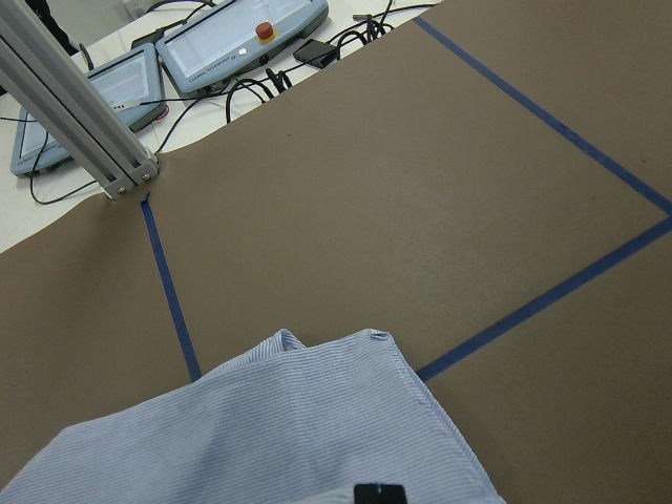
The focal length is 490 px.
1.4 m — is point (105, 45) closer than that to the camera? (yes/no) Yes
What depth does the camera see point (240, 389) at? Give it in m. Close to 0.388 m.
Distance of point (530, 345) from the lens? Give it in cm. 34.7 cm from the camera.
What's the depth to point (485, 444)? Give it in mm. The camera is 319 mm from point (485, 444).
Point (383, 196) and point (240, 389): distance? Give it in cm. I get 21.6 cm.
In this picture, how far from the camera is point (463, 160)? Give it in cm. That's 46.2 cm.
